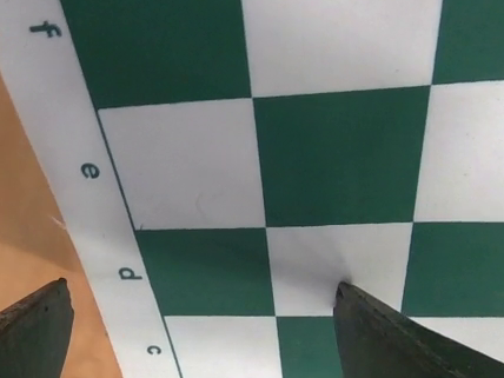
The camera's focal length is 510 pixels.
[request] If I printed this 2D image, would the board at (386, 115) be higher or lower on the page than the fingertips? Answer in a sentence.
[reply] In the 2D image, the board at (386, 115) appears higher than the fingertips.
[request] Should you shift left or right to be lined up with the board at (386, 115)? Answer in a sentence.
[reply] To reach the board at (386, 115), the hand has to go right.
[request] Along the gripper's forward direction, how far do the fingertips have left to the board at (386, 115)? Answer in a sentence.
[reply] The remaining forward travel before the fingers are even with the board at (386, 115) is 8 mm.
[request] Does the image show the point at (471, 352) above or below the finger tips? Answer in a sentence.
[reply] In the image, the point at (471, 352) is below the finger tips.
